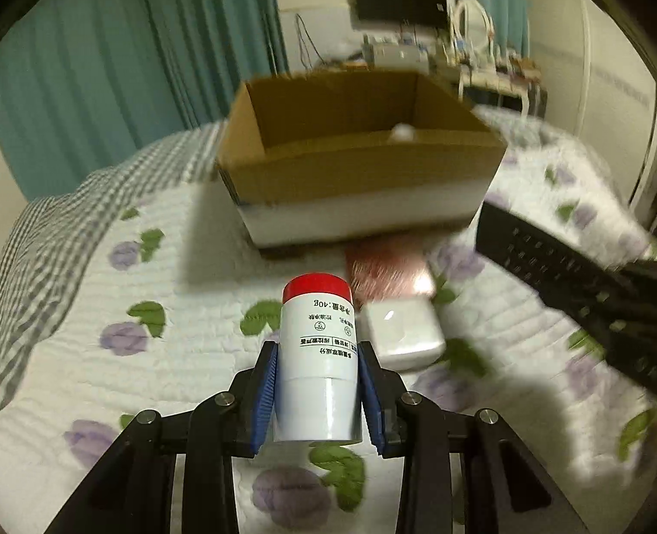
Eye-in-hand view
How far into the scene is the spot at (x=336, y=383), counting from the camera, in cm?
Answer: 9.1 centimetres.
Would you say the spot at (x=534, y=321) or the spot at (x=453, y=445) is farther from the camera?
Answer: The spot at (x=534, y=321).
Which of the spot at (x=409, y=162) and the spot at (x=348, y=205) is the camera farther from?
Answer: The spot at (x=348, y=205).
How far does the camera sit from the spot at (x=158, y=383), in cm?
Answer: 15.1 centimetres.
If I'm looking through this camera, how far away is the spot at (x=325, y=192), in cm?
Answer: 17.7 centimetres.
